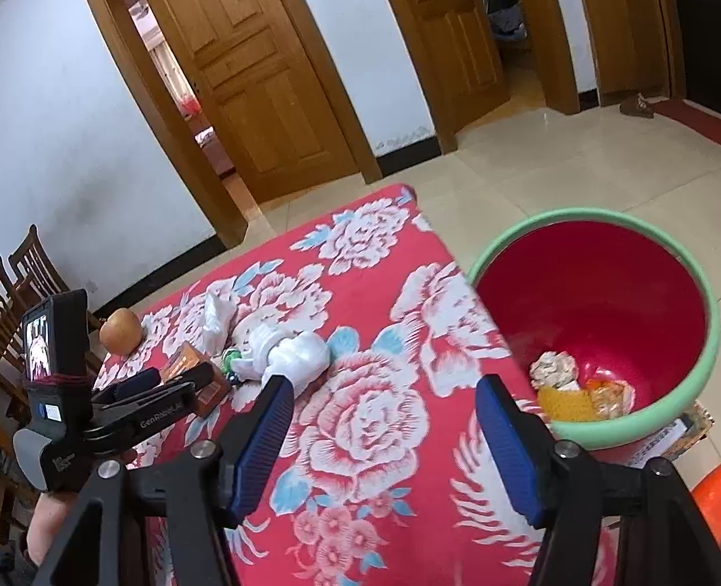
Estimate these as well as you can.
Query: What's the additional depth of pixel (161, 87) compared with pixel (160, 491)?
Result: Roughly 4.5 ft.
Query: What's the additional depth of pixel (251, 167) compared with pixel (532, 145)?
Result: Roughly 1.9 ft.
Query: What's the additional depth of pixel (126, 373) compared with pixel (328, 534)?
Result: Roughly 0.8 ft.
